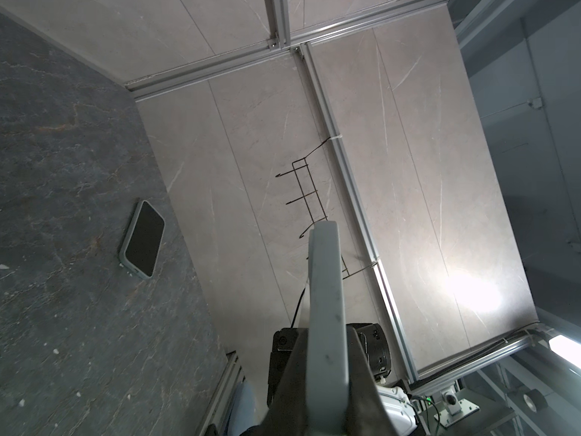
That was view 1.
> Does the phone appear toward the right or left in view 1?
left
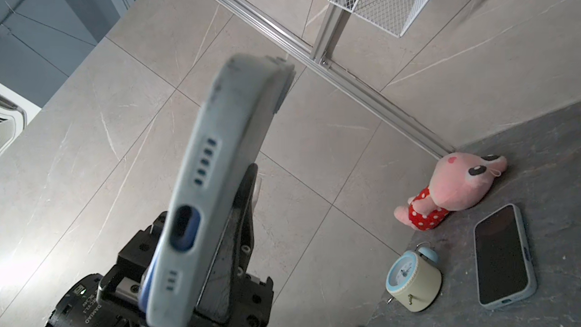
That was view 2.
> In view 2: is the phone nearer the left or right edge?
right
